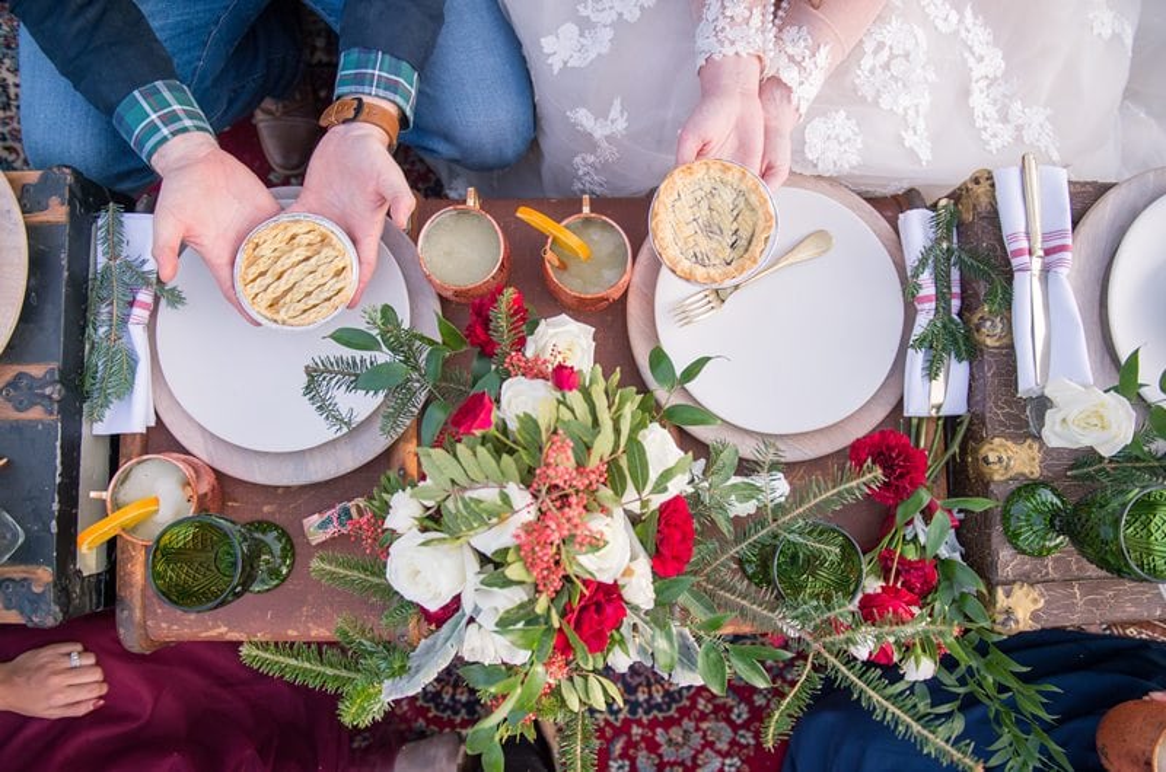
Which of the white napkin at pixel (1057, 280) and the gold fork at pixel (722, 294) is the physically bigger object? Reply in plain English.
my pick is the white napkin
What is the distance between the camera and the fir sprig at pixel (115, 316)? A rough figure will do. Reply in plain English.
It's 0.99 m away.
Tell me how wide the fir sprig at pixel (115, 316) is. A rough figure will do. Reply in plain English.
Around 0.10 m across.
